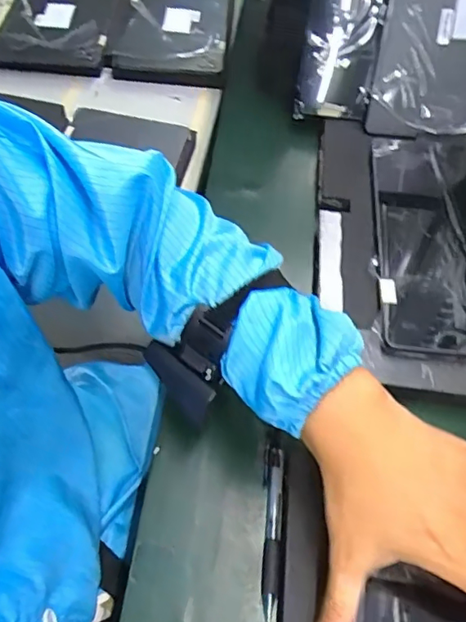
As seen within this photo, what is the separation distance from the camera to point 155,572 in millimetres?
383

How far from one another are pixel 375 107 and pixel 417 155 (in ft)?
0.385

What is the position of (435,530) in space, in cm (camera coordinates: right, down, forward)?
(12.0, 13.0, 31.8)

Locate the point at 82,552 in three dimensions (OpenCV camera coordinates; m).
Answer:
(-0.129, 0.207, 0.452)

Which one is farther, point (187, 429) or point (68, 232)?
point (187, 429)

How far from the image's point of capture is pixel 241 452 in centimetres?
43.6

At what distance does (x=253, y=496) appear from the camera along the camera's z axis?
422 millimetres

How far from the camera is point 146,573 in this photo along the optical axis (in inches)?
15.09

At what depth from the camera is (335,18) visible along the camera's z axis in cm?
55.1

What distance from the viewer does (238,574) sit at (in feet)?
1.274

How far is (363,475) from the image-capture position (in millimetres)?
322

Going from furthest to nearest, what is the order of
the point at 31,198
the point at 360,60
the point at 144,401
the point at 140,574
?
the point at 144,401, the point at 360,60, the point at 140,574, the point at 31,198

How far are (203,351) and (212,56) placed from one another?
0.599m

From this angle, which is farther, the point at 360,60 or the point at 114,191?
the point at 360,60

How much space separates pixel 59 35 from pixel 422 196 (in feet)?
1.956

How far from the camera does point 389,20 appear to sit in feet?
1.747

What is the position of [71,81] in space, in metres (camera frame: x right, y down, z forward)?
(-0.245, -0.348, 0.807)

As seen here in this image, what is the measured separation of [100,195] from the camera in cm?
33.3

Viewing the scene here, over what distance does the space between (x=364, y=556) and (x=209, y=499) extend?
0.434 feet

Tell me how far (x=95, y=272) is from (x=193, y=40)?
1.999 ft

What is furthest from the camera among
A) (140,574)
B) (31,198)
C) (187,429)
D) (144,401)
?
(144,401)

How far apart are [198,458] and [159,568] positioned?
8.5cm
